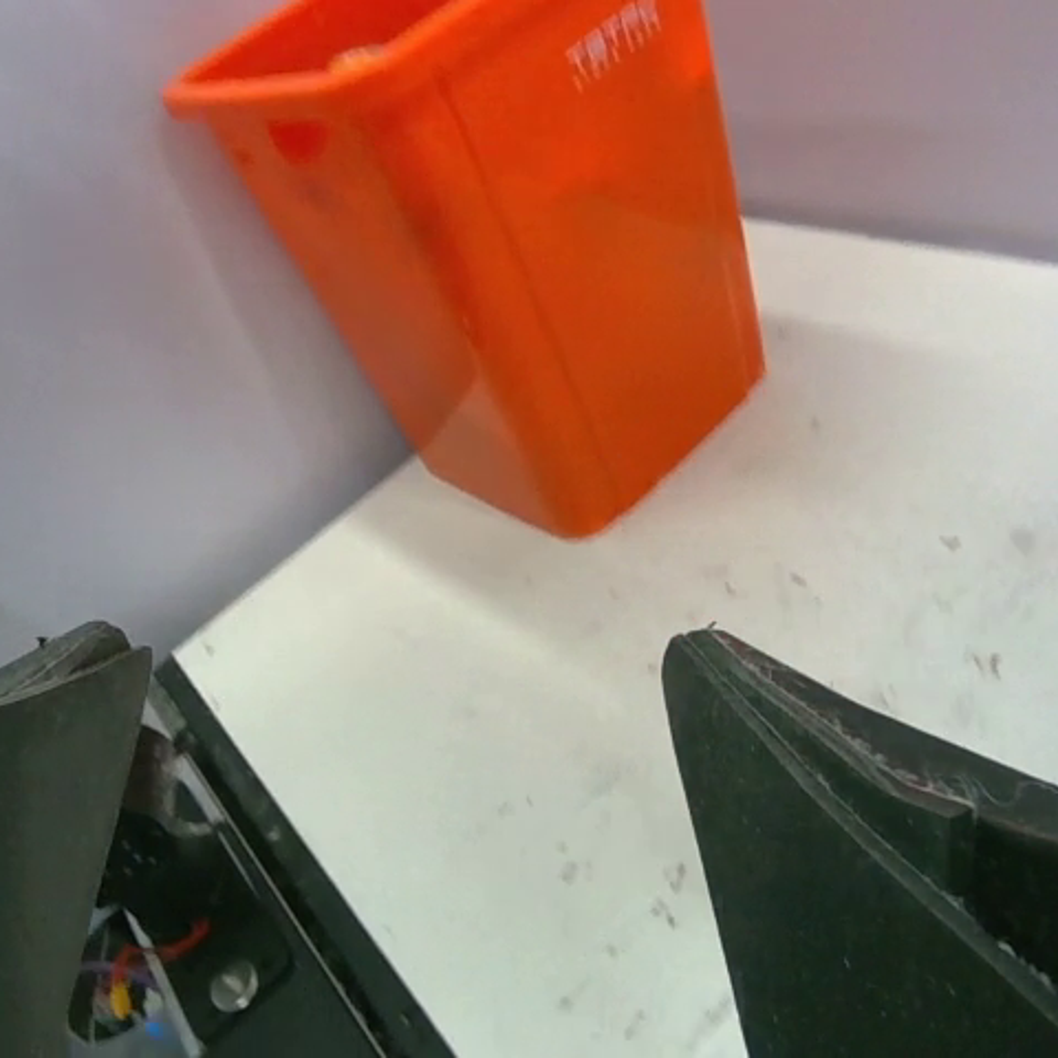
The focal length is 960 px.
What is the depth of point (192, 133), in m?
0.730
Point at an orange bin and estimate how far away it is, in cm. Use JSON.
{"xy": [477, 142], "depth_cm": 52.6}
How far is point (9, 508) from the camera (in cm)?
76.1
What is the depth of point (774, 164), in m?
0.900
